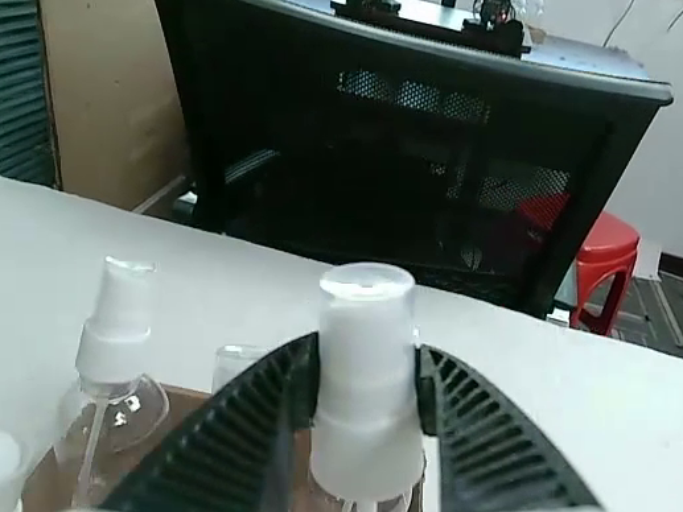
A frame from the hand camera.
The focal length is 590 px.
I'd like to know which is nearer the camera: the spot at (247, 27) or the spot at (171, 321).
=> The nearer one is the spot at (171, 321).
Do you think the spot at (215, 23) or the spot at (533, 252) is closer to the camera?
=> Closer: the spot at (215, 23)
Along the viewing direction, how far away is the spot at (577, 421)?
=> I'd say 44.6 cm.
